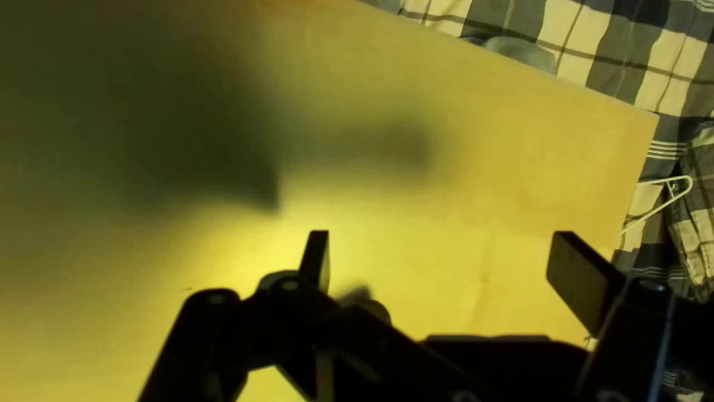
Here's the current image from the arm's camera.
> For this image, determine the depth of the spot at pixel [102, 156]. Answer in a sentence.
The spot at pixel [102, 156] sits about 6.2 inches away.
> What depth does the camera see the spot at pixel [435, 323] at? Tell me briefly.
About 9.9 inches from the camera.
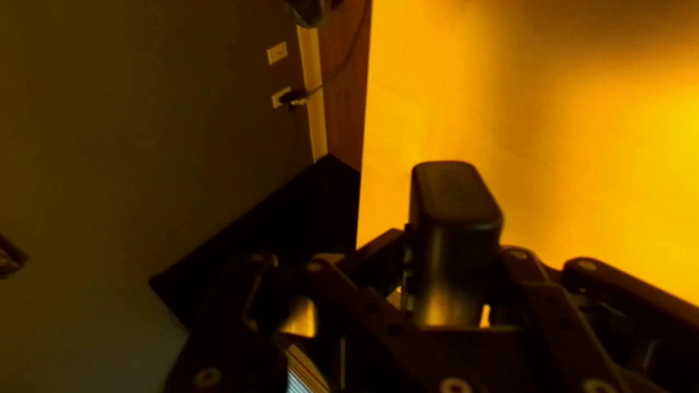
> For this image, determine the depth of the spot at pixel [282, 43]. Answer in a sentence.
The spot at pixel [282, 43] sits about 72.9 inches away.
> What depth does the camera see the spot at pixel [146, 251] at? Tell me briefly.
About 69.4 inches from the camera.
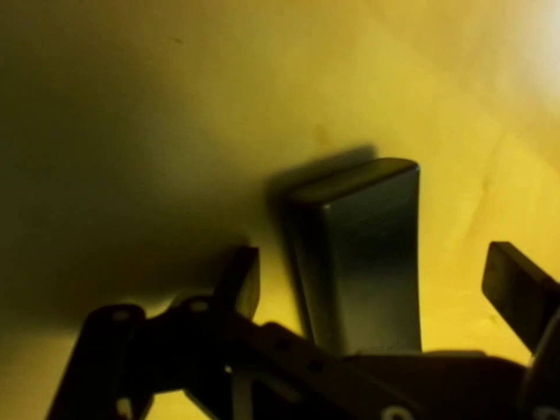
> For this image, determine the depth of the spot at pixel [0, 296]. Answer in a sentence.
The spot at pixel [0, 296] sits about 4.8 inches away.
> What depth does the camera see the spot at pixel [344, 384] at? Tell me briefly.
About 3.0 inches from the camera.
